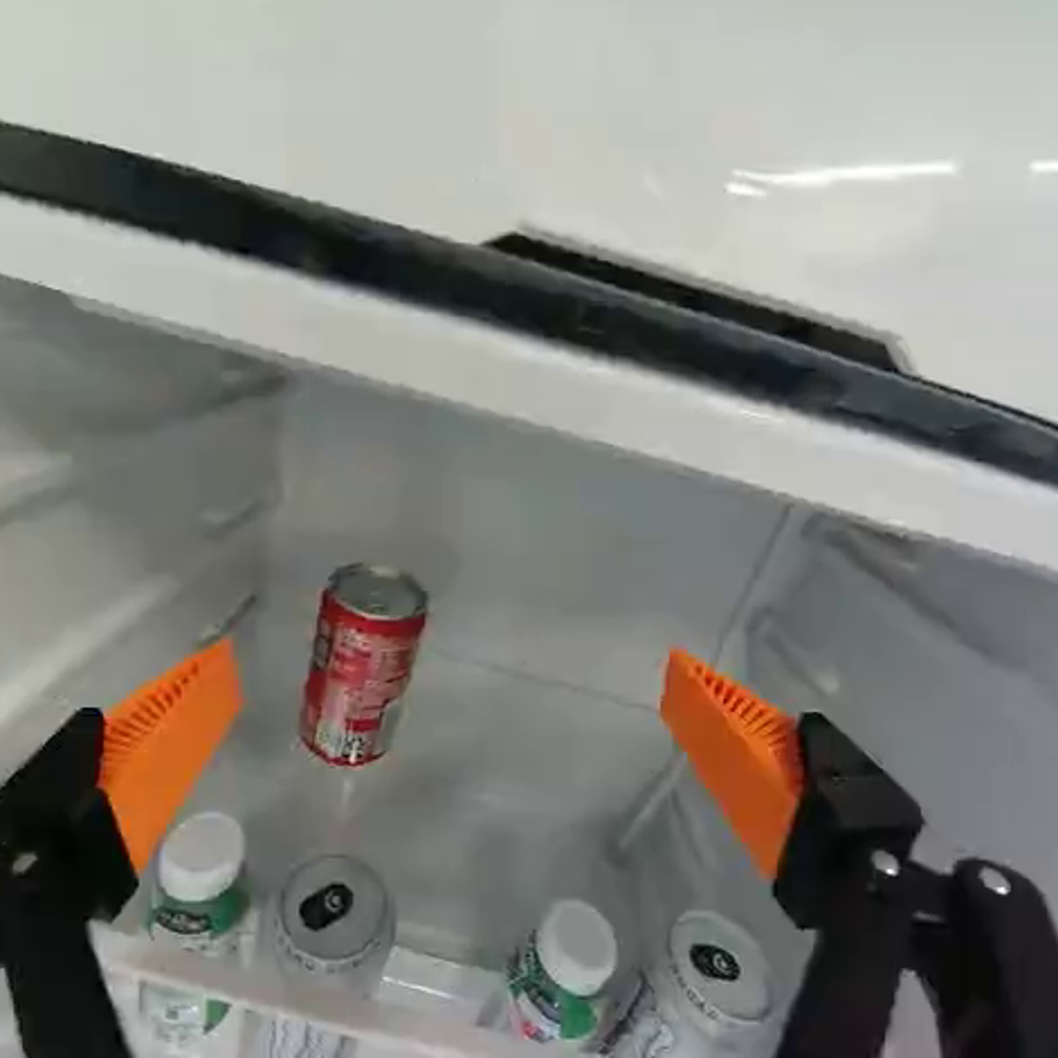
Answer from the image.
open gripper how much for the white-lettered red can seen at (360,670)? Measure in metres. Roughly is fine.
0.05 m
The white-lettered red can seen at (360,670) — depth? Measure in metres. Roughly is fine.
0.28 m
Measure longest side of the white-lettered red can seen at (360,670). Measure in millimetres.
113 mm
